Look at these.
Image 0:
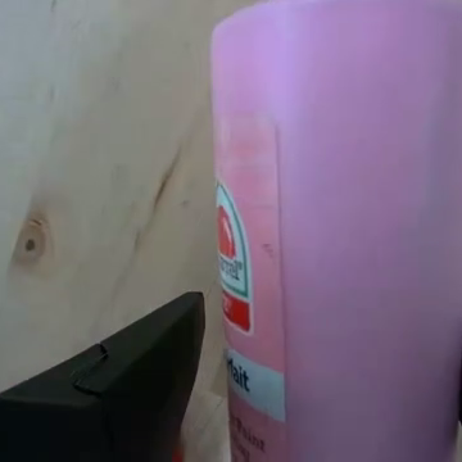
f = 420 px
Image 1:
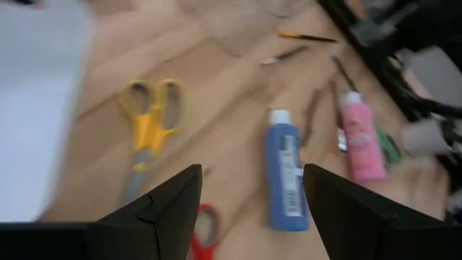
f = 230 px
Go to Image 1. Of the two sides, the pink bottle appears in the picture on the right.
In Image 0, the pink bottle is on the right.
